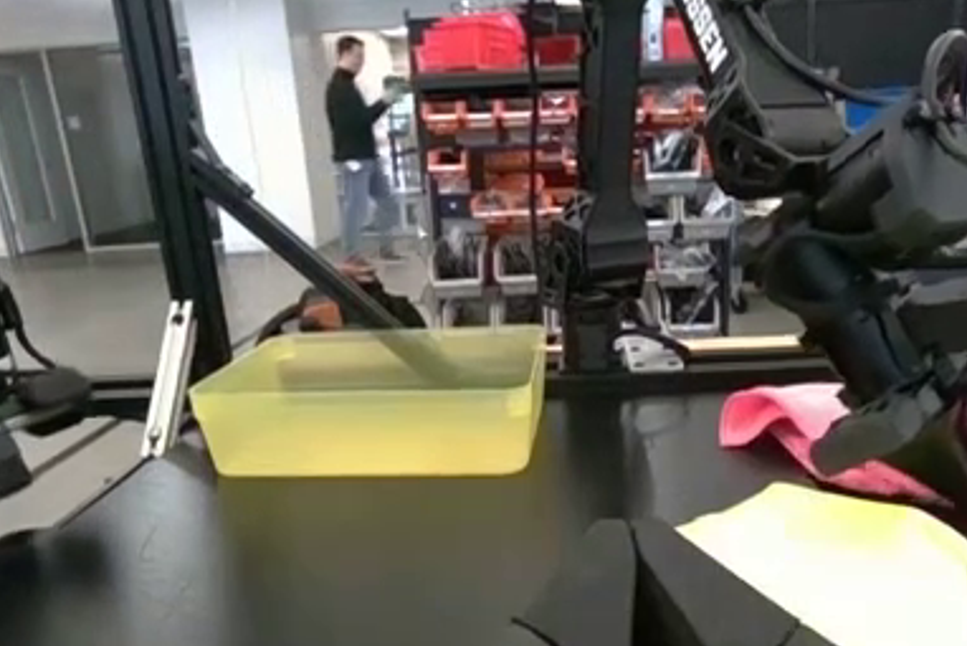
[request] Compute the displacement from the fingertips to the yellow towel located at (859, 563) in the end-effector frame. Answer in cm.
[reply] 14.7 cm right, 16.1 cm down, 26.6 cm forward
